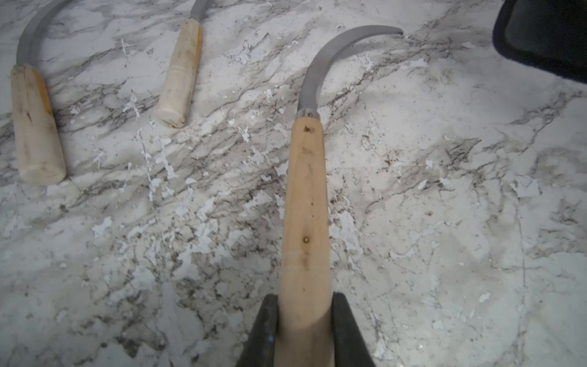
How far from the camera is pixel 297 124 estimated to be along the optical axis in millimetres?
126

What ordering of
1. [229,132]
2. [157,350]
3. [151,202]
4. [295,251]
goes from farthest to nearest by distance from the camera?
[229,132] > [151,202] > [157,350] > [295,251]

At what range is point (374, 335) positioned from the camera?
14.0cm

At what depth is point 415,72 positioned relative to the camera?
23.0cm

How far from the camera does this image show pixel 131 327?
0.459 ft

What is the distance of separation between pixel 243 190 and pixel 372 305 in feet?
0.422

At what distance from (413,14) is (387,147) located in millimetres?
202

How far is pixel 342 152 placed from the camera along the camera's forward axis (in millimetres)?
192

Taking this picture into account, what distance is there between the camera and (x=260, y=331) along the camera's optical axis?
0.068 meters

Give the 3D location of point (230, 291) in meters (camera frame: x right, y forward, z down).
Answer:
(-0.047, 0.148, 0.071)

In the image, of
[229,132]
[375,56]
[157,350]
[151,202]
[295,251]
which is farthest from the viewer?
[375,56]

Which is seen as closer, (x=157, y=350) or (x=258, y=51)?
(x=157, y=350)

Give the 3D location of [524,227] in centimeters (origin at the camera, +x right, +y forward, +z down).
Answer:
(18.6, 16.8, 3.1)

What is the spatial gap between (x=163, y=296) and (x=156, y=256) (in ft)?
0.092

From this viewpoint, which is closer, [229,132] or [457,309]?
[457,309]

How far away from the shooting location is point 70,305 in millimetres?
144

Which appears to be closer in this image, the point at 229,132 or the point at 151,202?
the point at 151,202

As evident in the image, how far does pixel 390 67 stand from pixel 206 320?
11.28 inches

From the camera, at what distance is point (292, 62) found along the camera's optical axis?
234mm

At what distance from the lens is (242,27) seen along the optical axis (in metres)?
0.256

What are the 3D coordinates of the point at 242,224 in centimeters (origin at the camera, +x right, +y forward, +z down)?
(-4.3, 16.6, 2.8)

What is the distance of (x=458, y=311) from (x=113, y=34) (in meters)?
0.433
